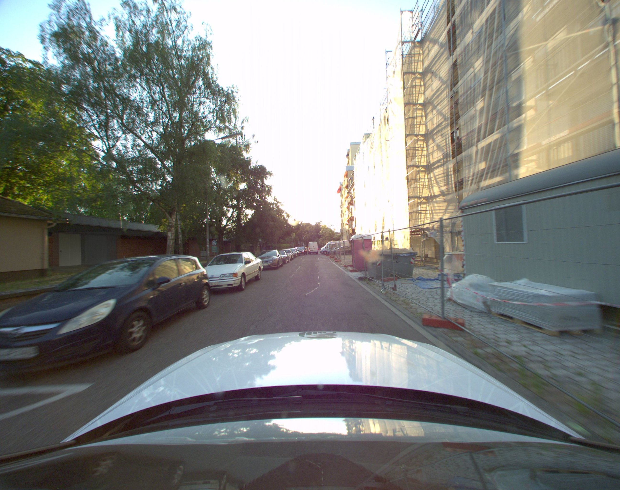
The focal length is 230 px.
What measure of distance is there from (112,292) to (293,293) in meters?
4.72

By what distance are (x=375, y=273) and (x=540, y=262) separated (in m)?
6.31

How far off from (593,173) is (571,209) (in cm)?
61

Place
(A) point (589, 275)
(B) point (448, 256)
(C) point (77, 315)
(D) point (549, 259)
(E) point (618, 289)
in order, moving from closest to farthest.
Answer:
(C) point (77, 315) → (E) point (618, 289) → (A) point (589, 275) → (D) point (549, 259) → (B) point (448, 256)

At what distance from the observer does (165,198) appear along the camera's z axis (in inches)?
467

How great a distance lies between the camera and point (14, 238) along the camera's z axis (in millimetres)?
11583

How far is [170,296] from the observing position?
15.0 feet

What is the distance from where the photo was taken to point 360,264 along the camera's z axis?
1435cm

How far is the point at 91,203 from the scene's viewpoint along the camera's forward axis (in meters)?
9.72

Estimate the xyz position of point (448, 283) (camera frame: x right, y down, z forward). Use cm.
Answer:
(237, 69, 410)

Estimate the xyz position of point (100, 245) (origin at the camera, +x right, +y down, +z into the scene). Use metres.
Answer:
(-21.21, 0.16, 23.00)

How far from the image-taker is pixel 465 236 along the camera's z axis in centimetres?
660

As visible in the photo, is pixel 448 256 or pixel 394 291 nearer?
pixel 394 291

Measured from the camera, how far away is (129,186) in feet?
37.1

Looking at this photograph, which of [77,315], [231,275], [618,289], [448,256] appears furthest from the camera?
[448,256]

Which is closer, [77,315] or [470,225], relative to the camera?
[77,315]

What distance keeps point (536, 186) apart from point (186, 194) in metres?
13.7

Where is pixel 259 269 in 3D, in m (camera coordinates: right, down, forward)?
(-2.69, 1.23, 11.47)

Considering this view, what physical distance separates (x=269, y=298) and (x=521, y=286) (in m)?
5.97

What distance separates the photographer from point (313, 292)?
779 centimetres

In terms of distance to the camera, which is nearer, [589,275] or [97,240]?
[589,275]

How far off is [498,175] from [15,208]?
2382cm

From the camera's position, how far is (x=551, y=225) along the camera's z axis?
4.30m
